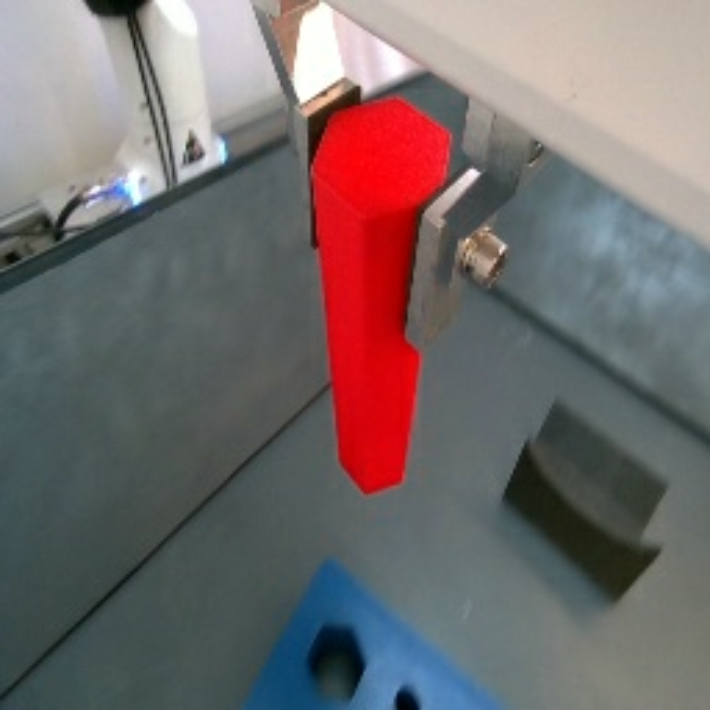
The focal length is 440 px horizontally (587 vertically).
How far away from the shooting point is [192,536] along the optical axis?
1.362 feet

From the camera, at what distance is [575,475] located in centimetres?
46.4

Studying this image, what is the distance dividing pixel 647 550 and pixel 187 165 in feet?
2.008

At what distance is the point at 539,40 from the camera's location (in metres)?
0.065

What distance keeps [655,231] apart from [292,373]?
1.563 feet

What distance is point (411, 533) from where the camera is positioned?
427mm

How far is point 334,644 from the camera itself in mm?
350

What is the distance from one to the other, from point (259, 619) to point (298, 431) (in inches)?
6.22

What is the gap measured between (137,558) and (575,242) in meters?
0.596

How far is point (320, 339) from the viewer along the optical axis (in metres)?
0.515

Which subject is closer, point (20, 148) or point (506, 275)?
point (506, 275)

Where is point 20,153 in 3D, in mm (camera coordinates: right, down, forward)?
(-555, -261, 732)

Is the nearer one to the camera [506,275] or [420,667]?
[420,667]

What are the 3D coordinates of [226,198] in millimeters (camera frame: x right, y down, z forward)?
(-128, -127, 459)

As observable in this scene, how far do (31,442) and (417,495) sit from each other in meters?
0.350

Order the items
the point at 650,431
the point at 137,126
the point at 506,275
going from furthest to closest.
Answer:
the point at 506,275, the point at 137,126, the point at 650,431

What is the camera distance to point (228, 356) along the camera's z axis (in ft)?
1.479

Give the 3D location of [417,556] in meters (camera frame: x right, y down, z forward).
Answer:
(0.068, 0.142, 0.415)

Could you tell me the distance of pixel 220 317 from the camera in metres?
0.448

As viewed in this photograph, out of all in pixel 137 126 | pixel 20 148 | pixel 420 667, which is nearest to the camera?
pixel 420 667

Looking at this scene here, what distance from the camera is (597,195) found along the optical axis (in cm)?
58.2

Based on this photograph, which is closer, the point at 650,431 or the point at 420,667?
the point at 420,667

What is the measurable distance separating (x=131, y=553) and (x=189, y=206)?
0.255 metres
